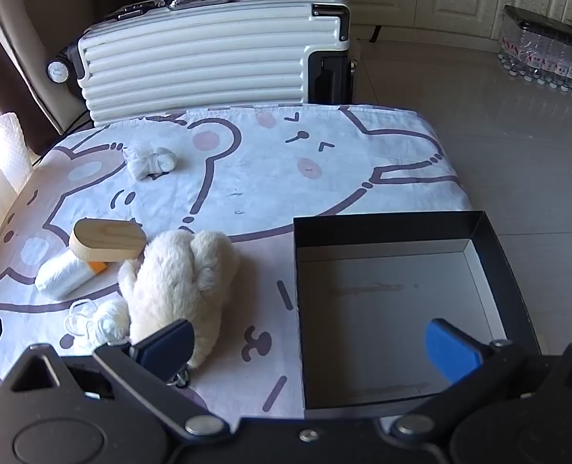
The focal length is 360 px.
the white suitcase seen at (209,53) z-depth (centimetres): 51.8
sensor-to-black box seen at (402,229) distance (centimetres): 34.7
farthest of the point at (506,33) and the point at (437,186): point at (506,33)
